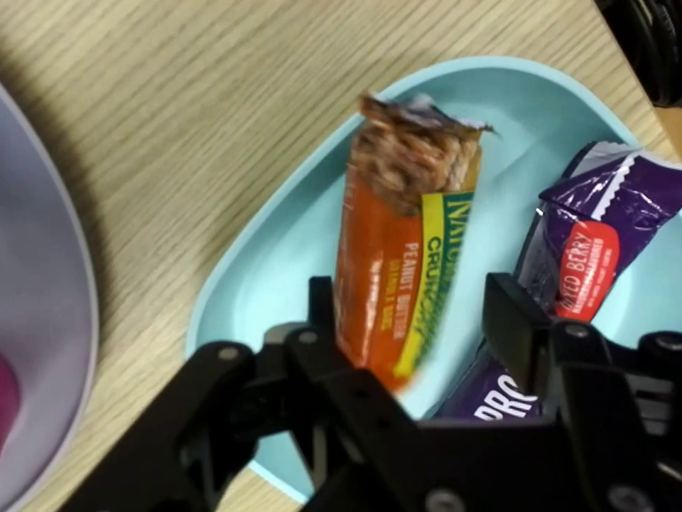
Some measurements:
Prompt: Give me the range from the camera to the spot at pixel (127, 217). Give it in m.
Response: 0.195 m

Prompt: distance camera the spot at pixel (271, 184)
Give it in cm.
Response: 20.3 cm

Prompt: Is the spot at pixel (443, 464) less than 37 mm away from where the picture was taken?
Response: no

